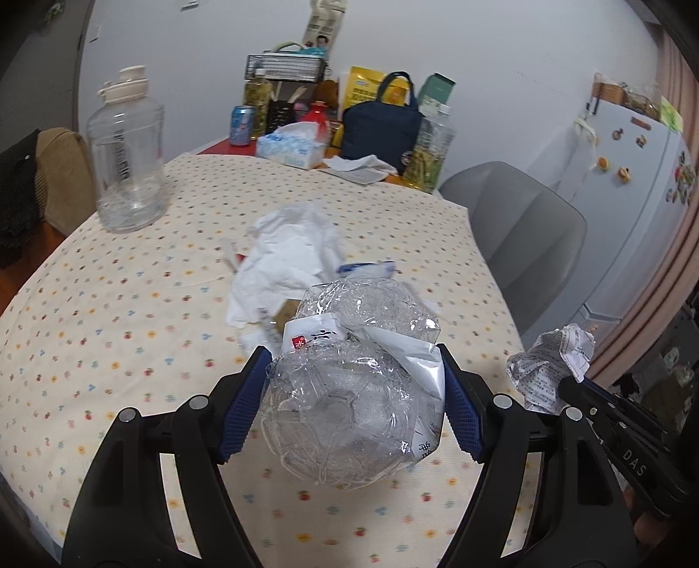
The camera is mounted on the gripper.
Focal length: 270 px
### The surface at (390, 94) is how far from the camera?
It's about 670 mm away.

### So how far is the surface at (358, 295) from the surface at (279, 247)?
roughly 146 mm

### Distance between the surface at (464, 218) and the surface at (390, 94) please
The distance is about 454 mm.

### What's the extra depth of the surface at (329, 72) beyond the surface at (279, 247)?
The gap is 524 mm.

